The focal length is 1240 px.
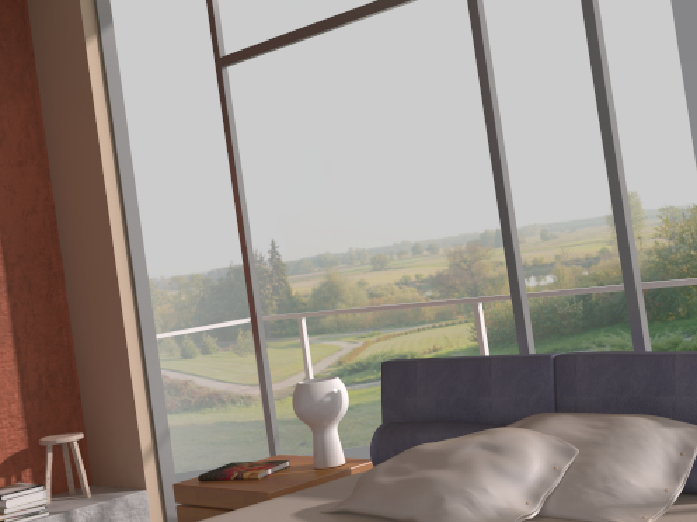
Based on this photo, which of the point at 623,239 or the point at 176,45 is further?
the point at 176,45

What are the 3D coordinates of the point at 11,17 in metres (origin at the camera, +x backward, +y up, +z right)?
(-7.07, 1.40, -1.94)

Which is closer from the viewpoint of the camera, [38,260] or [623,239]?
[623,239]

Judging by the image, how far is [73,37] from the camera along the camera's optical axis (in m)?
6.80

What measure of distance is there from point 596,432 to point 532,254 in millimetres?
20368

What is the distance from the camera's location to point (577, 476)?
3580 millimetres

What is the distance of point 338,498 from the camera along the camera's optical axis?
4.25m

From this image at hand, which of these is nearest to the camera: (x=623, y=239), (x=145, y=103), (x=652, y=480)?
(x=652, y=480)

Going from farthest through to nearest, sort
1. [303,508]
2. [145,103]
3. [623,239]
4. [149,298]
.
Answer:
[145,103]
[149,298]
[623,239]
[303,508]

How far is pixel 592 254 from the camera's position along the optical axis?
23.9m

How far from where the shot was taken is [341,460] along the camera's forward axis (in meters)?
4.91

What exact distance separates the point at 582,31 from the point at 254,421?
9745mm

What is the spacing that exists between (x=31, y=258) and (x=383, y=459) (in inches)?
128

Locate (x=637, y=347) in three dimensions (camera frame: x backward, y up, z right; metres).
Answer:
(-4.45, -0.30, 1.02)

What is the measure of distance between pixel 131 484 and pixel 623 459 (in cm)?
389

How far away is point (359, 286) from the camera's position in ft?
77.8

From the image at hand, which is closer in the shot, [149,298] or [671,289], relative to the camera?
[149,298]

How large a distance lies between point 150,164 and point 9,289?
1687 cm

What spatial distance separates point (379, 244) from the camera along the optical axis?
2374cm

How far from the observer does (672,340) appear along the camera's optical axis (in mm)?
23986

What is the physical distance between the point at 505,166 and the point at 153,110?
19436mm

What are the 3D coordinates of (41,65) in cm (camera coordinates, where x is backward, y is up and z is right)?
(-709, 113, -177)

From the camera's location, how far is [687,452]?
139 inches
